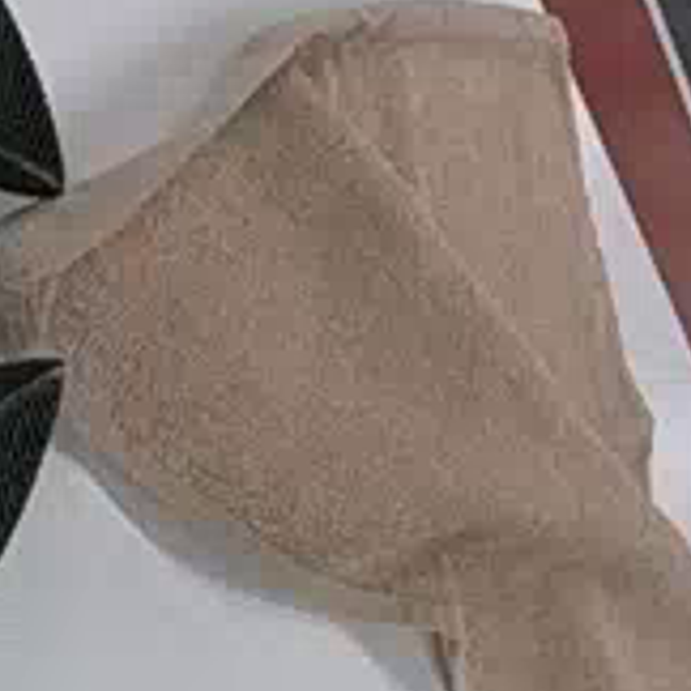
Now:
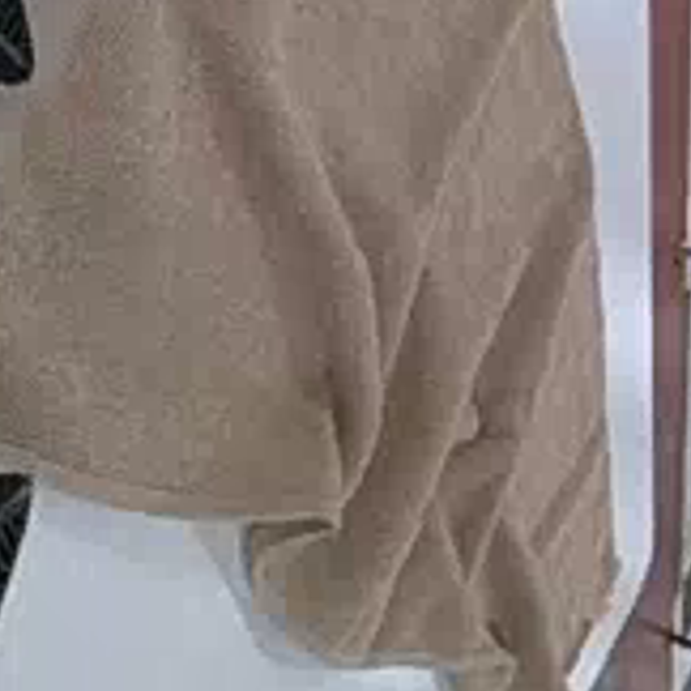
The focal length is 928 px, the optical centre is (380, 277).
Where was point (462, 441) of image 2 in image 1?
out of view
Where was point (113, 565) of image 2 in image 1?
out of view
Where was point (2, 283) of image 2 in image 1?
out of view
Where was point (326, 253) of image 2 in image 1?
out of view
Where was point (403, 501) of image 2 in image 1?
out of view
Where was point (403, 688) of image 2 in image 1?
out of view
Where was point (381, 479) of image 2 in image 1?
out of view
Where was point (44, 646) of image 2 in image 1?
out of view
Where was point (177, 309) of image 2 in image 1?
out of view
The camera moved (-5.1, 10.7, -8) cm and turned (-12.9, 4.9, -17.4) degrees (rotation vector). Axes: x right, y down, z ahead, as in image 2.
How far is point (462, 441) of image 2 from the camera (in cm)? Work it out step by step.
Same point in image 1: out of view, so can't triangulate
Depth by eye ≈ 50.1 cm
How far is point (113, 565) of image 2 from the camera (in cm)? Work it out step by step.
Same point in image 1: out of view, so can't triangulate
Depth by eye ≈ 32.3 cm
